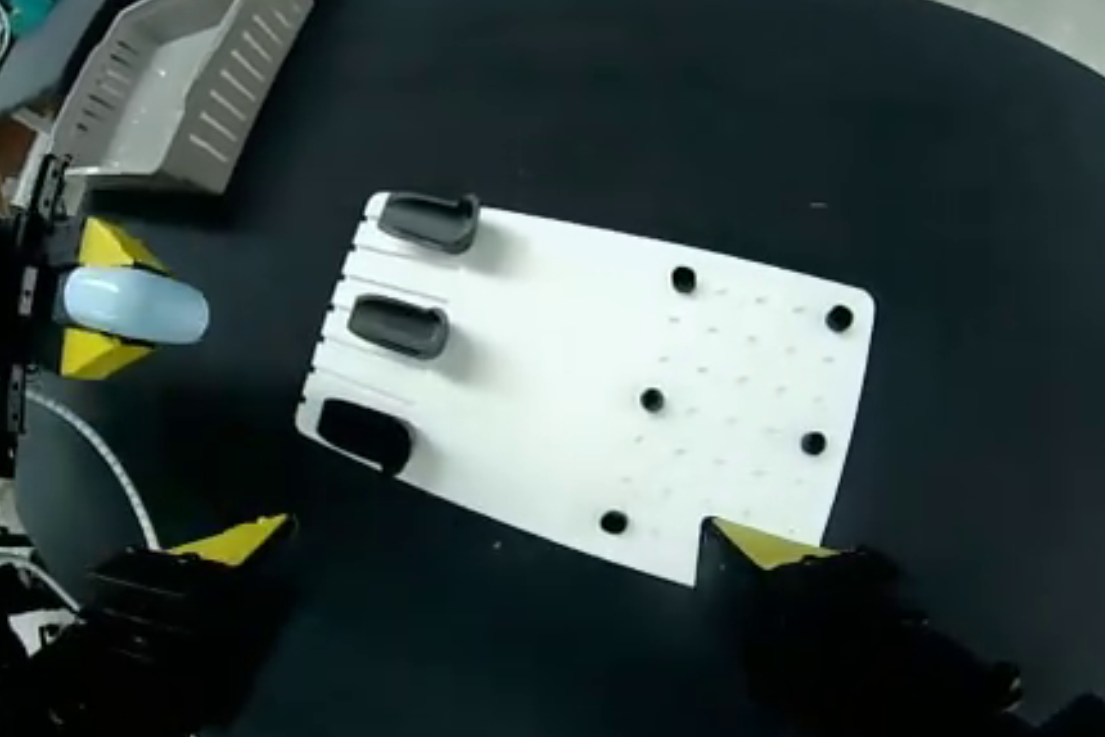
### farther from camera: the board or the grey box? Use a full sentence.
From the camera's viewpoint, the farther of the board and the grey box is the grey box.

### What's the minimum gripper opening that fits around the board? I need it in inches. Use a full sentence.
The true width of the board is 6.3in.

